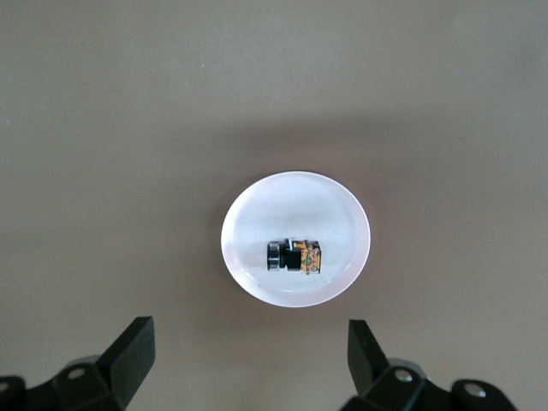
Tell me the distance between the camera and the small pinkish-white plate at (291, 206). Round it. Tell me briefly. Looks like 41 centimetres.
Find the distance between the spot at (279, 194) and the camera. Round it. Answer in a sentence. That's 41 centimetres.
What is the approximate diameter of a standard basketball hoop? About 46 centimetres (18 inches)
distance from camera to the spot at (293, 257)? Round it. Tell me briefly. 40 centimetres.
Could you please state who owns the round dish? The photo does not show who owns the dish.
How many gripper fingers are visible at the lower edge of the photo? Two gripper fingers are visible.
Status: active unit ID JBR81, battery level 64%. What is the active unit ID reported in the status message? JBR81
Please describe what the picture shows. The picture shows a small black and orange component resting on a round white plate on a plain greyish surface, with two black gripper fingers at the lower edge.
